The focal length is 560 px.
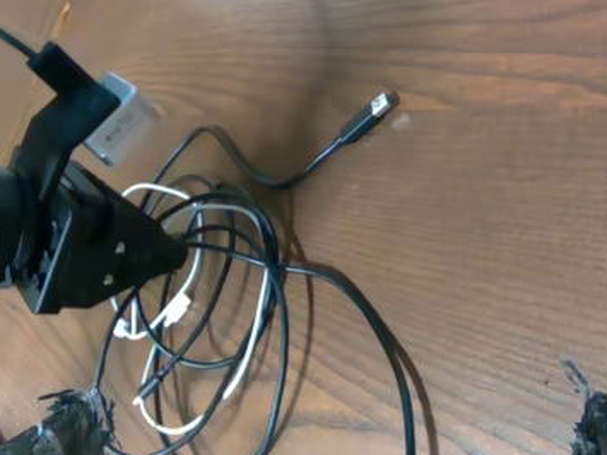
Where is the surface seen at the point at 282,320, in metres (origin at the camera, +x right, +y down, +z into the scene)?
(-0.013, 0.059, 0.348)

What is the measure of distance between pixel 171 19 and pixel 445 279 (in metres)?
0.50

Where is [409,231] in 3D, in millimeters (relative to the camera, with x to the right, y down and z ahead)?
(60, 3, 309)

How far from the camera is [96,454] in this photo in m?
0.09

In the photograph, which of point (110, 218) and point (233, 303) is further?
point (233, 303)

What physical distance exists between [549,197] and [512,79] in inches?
2.94

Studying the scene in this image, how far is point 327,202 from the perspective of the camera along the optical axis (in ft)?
1.19

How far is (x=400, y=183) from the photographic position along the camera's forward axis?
1.066 ft

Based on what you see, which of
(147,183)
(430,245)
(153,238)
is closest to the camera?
(430,245)

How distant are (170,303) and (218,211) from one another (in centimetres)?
8.4

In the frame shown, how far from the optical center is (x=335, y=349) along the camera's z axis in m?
0.32

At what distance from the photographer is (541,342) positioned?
9.37 inches

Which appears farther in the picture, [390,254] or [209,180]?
[209,180]

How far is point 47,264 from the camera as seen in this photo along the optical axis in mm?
298

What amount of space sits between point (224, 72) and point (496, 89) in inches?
11.38

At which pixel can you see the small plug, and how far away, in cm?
(377, 106), 35.0 cm

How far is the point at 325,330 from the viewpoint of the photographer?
32.9 cm

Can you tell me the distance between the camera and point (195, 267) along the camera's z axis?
1.452 ft

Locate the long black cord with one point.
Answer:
(411,447)
